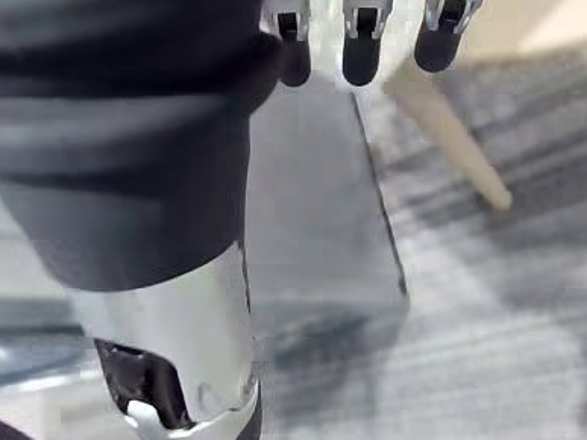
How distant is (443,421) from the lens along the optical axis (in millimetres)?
564

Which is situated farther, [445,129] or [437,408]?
[437,408]

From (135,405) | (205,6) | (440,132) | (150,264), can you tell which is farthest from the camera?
(440,132)

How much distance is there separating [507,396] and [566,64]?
40.0 cm

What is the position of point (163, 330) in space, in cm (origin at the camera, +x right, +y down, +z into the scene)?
(-2.2, 1.9, 8.1)

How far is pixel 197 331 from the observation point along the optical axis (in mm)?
85

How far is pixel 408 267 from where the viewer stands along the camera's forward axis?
616 mm

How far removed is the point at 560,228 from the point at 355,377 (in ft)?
1.067

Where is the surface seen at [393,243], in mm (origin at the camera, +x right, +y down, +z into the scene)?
(140, 31, 634)

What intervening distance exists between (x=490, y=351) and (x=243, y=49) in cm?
57.4

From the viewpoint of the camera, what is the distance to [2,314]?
0.236 metres

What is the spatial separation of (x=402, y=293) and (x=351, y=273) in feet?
0.420

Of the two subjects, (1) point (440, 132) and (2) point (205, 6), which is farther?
(1) point (440, 132)

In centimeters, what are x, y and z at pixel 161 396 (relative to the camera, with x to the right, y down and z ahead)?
(-2.7, 3.7, 10.0)

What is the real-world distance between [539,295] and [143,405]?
0.521m

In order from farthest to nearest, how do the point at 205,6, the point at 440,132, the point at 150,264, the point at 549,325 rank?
the point at 549,325 > the point at 440,132 > the point at 150,264 > the point at 205,6

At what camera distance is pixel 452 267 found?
0.581 metres

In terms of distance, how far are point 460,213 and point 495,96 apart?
0.527ft

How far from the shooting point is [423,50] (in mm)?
144

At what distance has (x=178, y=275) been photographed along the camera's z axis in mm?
72

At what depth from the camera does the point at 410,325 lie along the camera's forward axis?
0.605 meters

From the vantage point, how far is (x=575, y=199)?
1.678 feet
